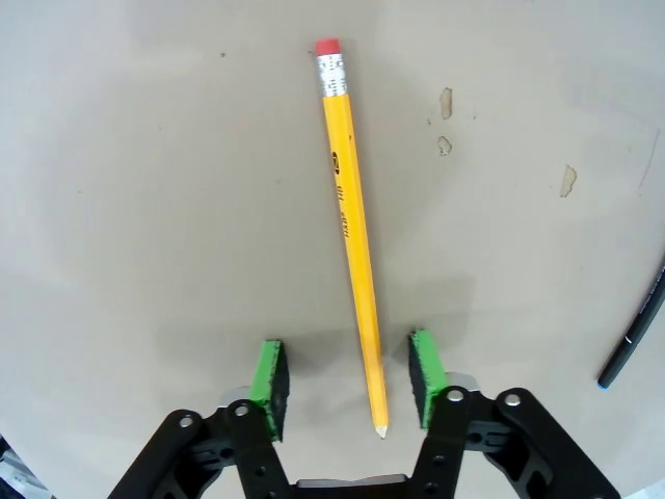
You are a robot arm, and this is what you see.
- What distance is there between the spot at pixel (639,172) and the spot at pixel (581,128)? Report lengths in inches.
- 1.7in
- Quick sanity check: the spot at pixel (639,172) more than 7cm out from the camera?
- yes
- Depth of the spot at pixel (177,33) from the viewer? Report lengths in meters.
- 0.100m
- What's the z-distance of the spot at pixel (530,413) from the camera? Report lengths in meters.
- 0.089m
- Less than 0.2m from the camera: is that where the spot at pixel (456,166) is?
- yes
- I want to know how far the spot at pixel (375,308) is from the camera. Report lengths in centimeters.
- 14.4cm
